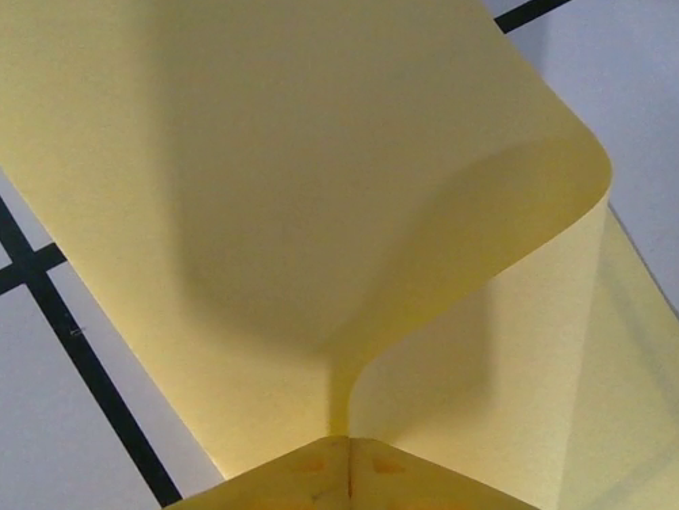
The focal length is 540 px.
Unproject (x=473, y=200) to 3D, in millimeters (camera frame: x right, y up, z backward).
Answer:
(28, 11, -111)

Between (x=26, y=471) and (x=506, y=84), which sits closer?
(x=26, y=471)

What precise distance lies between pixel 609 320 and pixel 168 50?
10.6cm

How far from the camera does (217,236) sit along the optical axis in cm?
10.0

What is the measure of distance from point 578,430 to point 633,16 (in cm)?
9.4

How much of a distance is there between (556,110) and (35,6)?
4.11 inches

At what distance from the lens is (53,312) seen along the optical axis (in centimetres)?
9.3

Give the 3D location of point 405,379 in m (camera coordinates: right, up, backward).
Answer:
(0.013, -0.024, -0.104)

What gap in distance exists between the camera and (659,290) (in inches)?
4.72

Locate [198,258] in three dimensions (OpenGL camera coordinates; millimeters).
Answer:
(-26, -1, -99)

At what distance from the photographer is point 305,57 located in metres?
0.106

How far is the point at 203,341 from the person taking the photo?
0.322 feet

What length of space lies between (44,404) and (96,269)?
25 millimetres

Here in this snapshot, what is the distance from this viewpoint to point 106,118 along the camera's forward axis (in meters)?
0.097

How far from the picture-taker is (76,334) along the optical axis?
0.309 ft

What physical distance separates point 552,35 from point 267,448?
10.5 centimetres

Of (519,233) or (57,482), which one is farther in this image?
(519,233)

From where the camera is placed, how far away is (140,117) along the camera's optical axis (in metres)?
0.099

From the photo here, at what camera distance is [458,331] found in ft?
0.351

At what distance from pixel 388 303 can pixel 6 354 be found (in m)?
0.069
